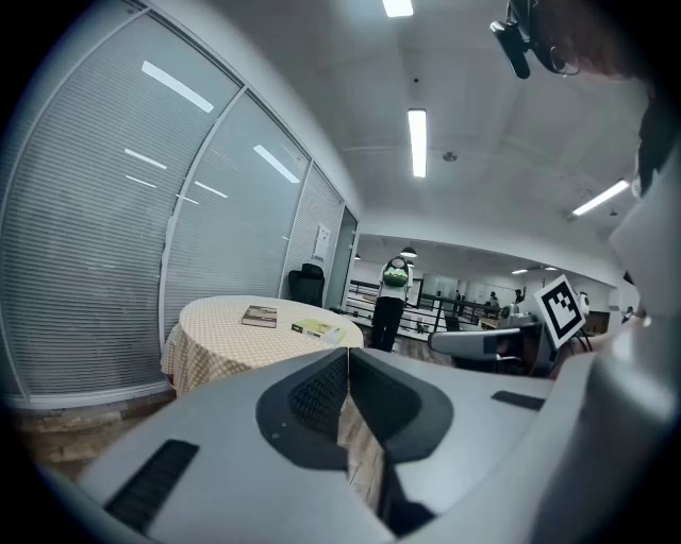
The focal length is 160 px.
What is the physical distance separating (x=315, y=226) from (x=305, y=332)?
5.315 ft

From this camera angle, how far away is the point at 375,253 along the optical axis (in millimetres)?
4021

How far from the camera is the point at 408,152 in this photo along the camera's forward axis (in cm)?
209.3

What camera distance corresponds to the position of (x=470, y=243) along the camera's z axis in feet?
8.623

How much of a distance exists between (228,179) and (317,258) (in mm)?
1479

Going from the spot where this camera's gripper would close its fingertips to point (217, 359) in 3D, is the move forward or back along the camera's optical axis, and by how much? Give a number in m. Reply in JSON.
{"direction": "forward", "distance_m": 0.259}

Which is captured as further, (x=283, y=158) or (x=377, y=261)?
(x=377, y=261)

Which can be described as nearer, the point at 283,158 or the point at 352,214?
the point at 283,158

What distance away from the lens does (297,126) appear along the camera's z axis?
1.332m

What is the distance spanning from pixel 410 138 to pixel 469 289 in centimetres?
381.9

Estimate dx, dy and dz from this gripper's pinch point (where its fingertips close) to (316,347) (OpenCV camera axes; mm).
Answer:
(-105, 248, 485)

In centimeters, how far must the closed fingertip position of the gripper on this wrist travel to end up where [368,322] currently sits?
354.0

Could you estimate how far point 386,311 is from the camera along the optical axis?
205.3 cm

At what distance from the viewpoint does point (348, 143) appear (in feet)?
7.088

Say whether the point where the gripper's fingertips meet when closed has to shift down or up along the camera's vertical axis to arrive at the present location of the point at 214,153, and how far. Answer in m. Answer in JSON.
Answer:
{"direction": "up", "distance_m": 0.856}

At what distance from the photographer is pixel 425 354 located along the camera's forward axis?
2.254 meters

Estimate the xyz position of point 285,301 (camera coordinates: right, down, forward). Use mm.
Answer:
(-463, 247, 1291)

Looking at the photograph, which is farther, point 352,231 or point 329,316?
point 352,231

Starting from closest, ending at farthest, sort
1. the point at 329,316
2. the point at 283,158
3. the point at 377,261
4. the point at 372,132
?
the point at 329,316 → the point at 283,158 → the point at 372,132 → the point at 377,261

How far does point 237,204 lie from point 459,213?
3.671m

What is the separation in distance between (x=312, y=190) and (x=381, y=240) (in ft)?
8.120

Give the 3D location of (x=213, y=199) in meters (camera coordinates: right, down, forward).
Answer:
(-0.871, -0.497, 0.871)

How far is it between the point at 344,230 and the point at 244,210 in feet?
7.209

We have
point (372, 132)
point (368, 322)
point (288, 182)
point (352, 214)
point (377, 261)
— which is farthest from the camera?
point (377, 261)

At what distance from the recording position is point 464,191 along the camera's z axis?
257.4cm

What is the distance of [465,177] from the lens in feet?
7.197

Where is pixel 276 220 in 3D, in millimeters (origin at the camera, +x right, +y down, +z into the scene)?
(-626, -496, 1446)
